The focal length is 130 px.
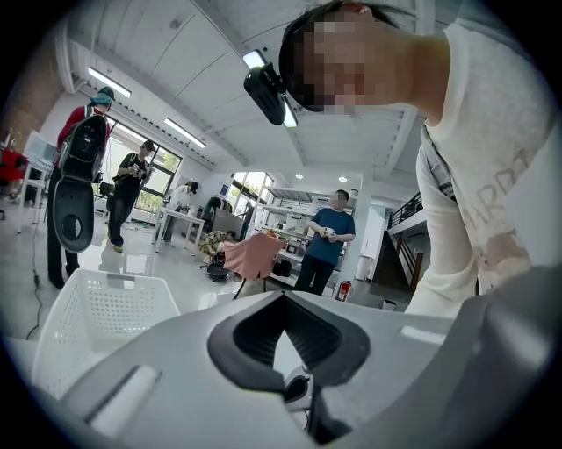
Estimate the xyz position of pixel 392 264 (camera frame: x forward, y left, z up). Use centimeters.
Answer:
(419.0, -434.7, -152.2)

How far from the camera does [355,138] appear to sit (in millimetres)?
1948

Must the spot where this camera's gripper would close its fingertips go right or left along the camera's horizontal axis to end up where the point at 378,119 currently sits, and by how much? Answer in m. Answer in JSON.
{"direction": "right", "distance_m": 1.423}

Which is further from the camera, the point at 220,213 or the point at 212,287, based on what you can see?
the point at 220,213

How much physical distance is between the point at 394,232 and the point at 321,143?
242.34 inches

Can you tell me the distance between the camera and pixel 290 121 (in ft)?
5.484

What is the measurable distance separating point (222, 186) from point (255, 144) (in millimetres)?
3234

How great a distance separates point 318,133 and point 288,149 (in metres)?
0.908

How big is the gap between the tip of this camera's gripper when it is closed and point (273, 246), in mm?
1510

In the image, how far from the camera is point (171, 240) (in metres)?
2.905

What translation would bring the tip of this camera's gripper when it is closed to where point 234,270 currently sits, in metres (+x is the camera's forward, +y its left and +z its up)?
(1.496, 0.620, -0.527)

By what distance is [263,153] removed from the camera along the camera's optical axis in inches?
130.57

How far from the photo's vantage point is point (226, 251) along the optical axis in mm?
1714

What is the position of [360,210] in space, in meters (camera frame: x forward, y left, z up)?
(2.378, -1.542, 0.295)

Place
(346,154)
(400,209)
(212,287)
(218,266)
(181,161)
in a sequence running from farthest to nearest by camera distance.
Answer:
(400,209), (181,161), (346,154), (218,266), (212,287)

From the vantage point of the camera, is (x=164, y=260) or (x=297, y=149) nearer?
(x=164, y=260)

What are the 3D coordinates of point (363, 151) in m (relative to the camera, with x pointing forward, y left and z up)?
(2.147, -1.601, 1.467)

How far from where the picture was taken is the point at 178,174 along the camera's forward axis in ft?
12.427

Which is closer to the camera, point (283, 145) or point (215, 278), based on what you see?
point (215, 278)

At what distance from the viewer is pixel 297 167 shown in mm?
3266

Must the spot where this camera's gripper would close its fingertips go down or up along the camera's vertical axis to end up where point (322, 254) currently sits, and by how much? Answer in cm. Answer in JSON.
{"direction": "down", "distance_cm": 32.8}

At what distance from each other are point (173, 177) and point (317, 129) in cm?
488.4

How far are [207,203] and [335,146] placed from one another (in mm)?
4976

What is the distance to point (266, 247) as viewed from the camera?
5.068ft

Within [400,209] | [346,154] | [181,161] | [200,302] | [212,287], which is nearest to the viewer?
[200,302]

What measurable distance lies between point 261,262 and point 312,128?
2429 mm

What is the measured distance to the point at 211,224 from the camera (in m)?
4.757
